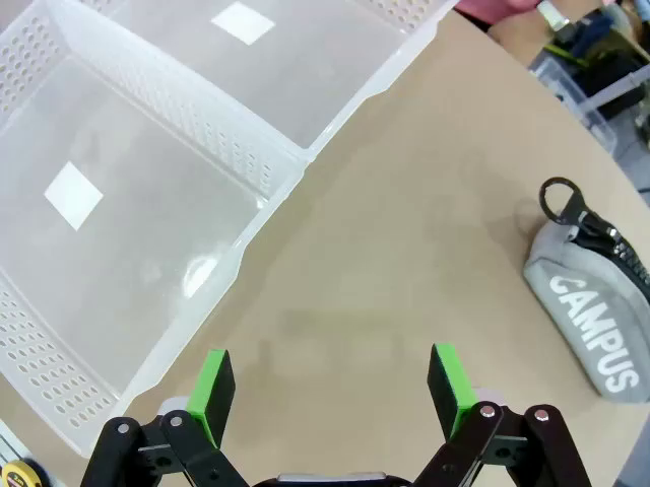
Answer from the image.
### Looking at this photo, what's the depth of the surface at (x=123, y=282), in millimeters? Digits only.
241

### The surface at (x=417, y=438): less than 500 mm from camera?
yes

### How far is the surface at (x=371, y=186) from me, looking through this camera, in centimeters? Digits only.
28.2

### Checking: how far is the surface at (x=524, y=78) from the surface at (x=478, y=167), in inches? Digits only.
5.5

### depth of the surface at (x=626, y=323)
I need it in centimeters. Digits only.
23.2

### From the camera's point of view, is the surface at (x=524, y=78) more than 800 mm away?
no

